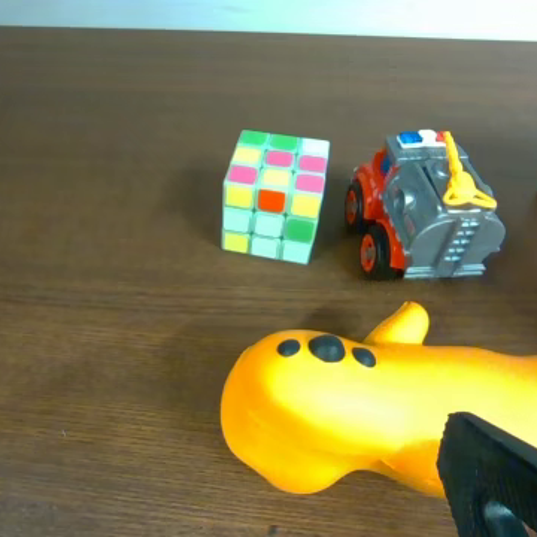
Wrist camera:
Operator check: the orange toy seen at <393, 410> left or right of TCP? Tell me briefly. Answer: Should be right.
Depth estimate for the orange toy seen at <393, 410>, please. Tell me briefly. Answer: About 6.9 inches.
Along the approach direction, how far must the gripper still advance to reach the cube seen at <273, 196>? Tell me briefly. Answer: 7.8 inches or so.
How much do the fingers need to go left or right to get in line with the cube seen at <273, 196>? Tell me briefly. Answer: Just about 1.3 inches to the right.
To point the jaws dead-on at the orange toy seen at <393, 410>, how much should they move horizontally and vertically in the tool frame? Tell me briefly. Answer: It's 2.6 inches to the right and 2.0 inches down.
